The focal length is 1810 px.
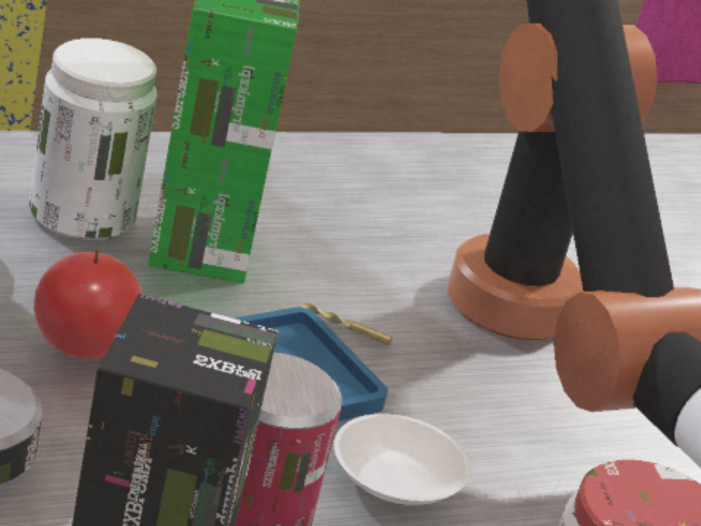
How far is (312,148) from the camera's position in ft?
4.84

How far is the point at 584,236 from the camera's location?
3.747ft

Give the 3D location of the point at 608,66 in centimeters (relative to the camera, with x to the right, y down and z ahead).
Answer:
(16.7, -12.7, 117.2)

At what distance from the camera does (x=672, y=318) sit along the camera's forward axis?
3.619ft

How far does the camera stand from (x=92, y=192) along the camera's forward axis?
125.4 centimetres

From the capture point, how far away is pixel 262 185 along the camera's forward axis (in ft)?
4.05

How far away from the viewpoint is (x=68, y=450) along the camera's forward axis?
107.3 centimetres

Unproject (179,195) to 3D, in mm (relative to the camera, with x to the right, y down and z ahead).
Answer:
(-117, -46, 1239)

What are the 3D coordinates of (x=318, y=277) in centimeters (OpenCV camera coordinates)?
(-2.3, 1.1, 130.3)

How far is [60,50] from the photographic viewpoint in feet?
4.08

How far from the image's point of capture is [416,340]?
4.125 feet

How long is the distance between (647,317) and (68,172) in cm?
41.5

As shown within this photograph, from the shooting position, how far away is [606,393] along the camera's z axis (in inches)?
43.05
